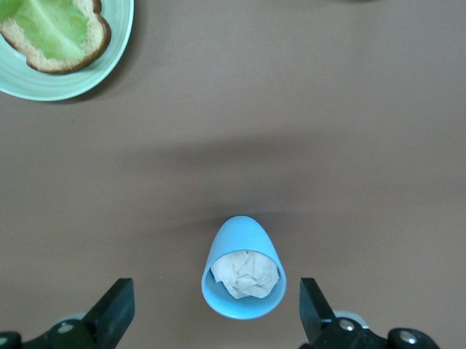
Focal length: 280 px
Tell me: right or left, which direction moves the gripper toward the cup seen at (242, 234)?
Right.
Getting the cup seen at (242, 234) to the plate seen at (22, 81) means moving it which way on screen, right or left?
Left.
fingertips short of the cup seen at (242, 234) after moving the gripper 20 centimetres forward?
No.
